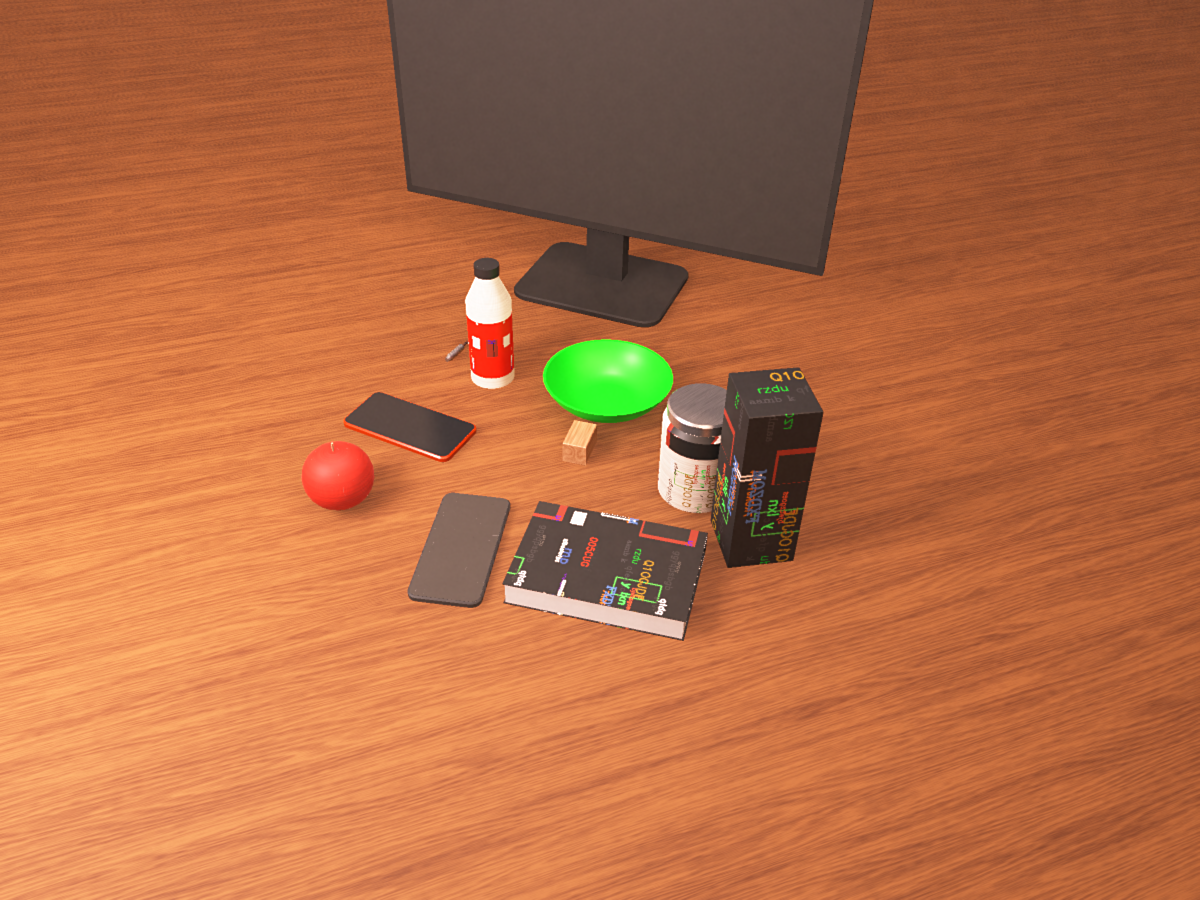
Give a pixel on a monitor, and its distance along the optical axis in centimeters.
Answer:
(634, 130), 129.4 centimeters

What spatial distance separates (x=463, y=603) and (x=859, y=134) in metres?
1.339

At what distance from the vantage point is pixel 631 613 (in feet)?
3.137

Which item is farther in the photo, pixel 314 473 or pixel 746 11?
pixel 746 11

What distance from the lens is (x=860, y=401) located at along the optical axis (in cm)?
125.8

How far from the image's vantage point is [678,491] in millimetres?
1077

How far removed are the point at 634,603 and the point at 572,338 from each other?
0.498m

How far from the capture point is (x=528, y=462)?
115.6 centimetres

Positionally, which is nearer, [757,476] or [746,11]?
[757,476]

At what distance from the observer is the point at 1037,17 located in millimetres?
2487

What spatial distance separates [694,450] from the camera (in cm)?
103.4

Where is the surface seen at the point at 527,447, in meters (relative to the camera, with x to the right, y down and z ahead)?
(-0.084, -0.003, 1.176)

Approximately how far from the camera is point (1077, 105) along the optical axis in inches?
80.35

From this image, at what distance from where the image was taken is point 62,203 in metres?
1.624

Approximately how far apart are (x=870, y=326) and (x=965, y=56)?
1.202 metres

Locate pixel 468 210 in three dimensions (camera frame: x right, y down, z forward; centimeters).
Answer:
(-21.3, -38.7, 163.4)

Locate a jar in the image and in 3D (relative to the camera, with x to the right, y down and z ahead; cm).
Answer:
(691, 446), at (9.3, -0.4, 103.2)

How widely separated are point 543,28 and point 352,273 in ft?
1.475

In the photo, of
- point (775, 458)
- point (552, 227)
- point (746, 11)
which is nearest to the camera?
point (775, 458)
